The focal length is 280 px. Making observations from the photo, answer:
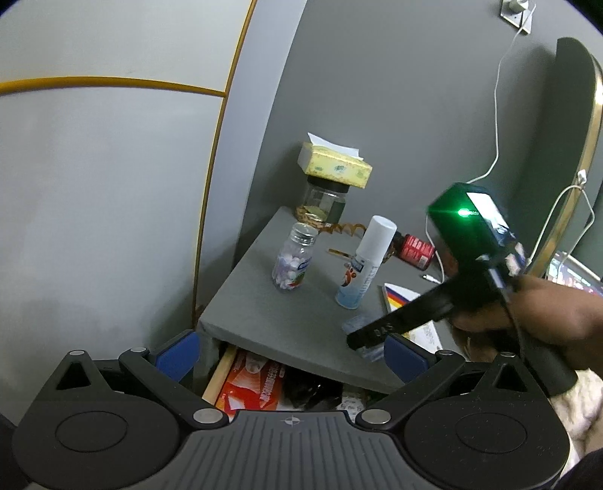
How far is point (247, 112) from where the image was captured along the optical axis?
1.602 feet

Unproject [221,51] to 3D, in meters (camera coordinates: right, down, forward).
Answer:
(-0.107, -0.324, 0.318)

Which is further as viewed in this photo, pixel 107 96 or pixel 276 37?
pixel 276 37

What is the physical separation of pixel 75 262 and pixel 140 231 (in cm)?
11.8

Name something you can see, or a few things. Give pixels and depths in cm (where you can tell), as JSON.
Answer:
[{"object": "clear box", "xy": [356, 323]}, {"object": "tissue pack", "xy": [333, 165], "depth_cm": 50.3}, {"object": "jar", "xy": [324, 204], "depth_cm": 56.8}, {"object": "open drawer", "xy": [222, 369], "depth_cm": 33.6}, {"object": "orange-red packet", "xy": [253, 385], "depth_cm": 35.8}]

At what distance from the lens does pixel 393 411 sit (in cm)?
6.1

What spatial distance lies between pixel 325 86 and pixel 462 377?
0.62 m

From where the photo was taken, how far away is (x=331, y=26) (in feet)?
1.47

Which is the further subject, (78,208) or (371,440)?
(78,208)

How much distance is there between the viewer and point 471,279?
169mm

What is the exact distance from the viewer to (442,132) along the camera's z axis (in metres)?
0.52

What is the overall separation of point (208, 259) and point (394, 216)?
44.4 centimetres

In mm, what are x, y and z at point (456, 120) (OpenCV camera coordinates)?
(371, -337, 502)

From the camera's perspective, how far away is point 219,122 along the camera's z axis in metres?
0.42

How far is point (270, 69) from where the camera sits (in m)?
0.47

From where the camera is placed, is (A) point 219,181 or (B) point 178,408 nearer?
(B) point 178,408

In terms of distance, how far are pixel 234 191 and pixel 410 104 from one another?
440mm

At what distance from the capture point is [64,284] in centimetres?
21.9
